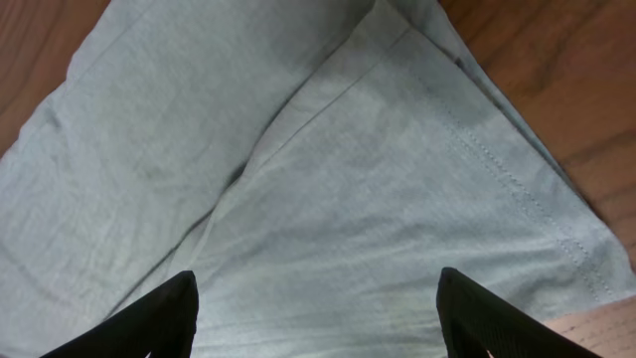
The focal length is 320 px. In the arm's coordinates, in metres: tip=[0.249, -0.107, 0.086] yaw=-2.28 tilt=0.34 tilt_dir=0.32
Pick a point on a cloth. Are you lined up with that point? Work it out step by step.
Cloth: pixel (396, 185)
Where the gripper would land: (366, 196)
Error right in the picture: about 0.016 m
Error up in the picture: about 0.008 m
Picture right, in the arm's axes = (cos(yaw), sin(yaw)) = (cos(-2.28), sin(-2.28)) = (-0.651, -0.759)
Picture up, in the arm's axes = (-sin(yaw), cos(yaw)) = (0.759, -0.651)
Move = error right * picture right + error up * picture up = 0.016 * (-0.651, -0.759) + 0.008 * (0.759, -0.651) = (-0.004, -0.017) m
Target = tip + move = (0.249, -0.107) + (-0.004, -0.017) = (0.245, -0.124) m
Length of the move = sqrt((-0.004)^2 + (-0.017)^2) = 0.017 m
Lined up (within 0.02 m)? 0.017 < 0.02, so yes
